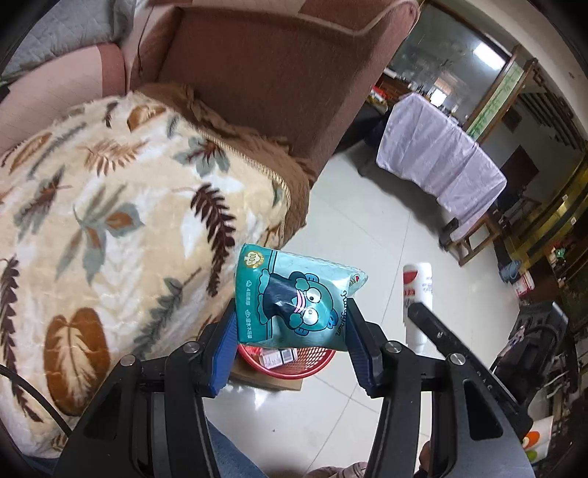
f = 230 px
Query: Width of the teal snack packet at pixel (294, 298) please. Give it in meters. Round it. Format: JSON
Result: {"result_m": 0.05}
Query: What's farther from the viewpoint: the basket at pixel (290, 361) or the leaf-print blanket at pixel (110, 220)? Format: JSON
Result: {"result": "basket"}
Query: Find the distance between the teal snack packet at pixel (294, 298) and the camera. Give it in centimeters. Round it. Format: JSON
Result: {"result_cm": 10}
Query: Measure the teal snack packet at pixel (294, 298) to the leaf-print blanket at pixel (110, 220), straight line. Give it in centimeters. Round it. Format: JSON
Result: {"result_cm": 30}
